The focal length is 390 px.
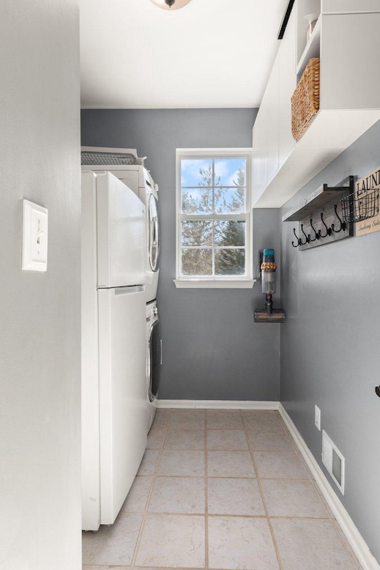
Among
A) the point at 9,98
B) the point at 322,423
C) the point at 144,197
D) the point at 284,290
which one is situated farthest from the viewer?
the point at 284,290

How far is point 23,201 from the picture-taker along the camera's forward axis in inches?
25.3

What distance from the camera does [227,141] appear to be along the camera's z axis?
3.51m

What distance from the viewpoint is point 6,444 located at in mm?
570

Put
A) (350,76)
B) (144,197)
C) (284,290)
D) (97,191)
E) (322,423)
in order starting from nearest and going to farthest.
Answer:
(350,76) → (97,191) → (322,423) → (144,197) → (284,290)

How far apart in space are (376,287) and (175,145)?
8.31 feet

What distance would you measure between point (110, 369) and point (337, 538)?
1283 mm

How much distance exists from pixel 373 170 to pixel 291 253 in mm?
1545

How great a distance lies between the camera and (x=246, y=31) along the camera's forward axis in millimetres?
2472

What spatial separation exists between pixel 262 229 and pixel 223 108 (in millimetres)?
1113

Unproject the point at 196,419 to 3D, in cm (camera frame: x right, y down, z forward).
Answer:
(6, 114, 319)

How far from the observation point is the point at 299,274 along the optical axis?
2769 mm

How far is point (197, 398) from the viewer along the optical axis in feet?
11.4

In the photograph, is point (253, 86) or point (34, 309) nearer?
point (34, 309)

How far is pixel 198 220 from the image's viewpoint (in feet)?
11.7

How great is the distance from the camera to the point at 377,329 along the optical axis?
4.85ft

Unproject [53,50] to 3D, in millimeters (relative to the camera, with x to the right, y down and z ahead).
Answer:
(-269, -458, 794)

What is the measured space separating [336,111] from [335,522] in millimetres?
1817

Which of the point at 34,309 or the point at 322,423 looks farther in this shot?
the point at 322,423

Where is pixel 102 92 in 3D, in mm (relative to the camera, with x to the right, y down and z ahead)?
(-714, -1557, 3259)

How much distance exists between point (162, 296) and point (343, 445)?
2.08 metres

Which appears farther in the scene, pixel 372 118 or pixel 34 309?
pixel 372 118

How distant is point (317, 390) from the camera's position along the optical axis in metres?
2.24
